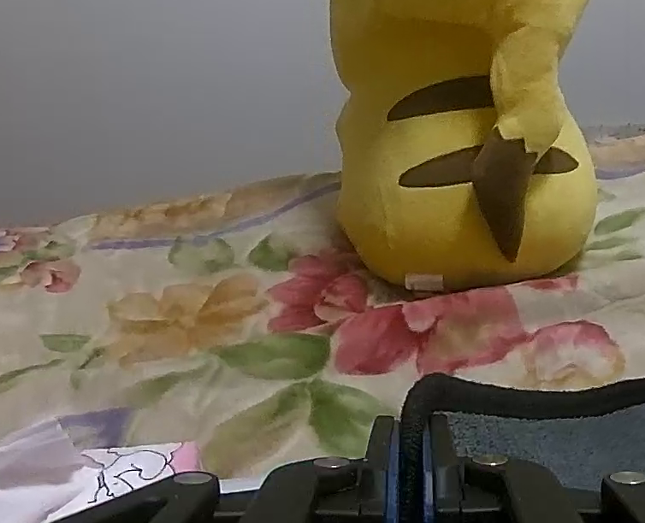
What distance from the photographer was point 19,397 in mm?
449

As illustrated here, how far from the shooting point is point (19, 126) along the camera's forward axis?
1.453m

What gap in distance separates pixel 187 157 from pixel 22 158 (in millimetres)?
442

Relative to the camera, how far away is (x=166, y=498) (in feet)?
0.294

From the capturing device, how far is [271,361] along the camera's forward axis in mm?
466

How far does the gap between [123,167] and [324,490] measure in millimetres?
1532

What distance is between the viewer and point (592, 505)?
0.086 meters

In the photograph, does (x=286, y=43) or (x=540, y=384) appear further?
(x=286, y=43)

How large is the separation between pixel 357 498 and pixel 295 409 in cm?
32.3

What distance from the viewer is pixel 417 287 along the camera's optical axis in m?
0.529

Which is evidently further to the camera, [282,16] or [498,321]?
[282,16]

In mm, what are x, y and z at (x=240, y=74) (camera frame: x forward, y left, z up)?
(1455, 201, 439)

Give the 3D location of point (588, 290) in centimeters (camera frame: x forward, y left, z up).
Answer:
(49.8, -22.0, -2.4)

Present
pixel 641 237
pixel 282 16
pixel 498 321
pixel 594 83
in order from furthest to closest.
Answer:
pixel 594 83 → pixel 282 16 → pixel 641 237 → pixel 498 321

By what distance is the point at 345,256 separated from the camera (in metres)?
0.610

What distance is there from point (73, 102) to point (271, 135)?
0.506 m

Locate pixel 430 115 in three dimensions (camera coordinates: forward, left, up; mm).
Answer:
(502, -86, 119)

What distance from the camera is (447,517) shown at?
94 mm

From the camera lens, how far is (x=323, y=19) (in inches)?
55.85

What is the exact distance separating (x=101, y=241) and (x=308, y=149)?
2.891ft

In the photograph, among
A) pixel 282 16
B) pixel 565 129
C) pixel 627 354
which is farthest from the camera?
pixel 282 16

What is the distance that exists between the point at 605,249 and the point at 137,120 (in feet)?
3.974

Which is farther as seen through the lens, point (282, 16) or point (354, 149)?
point (282, 16)
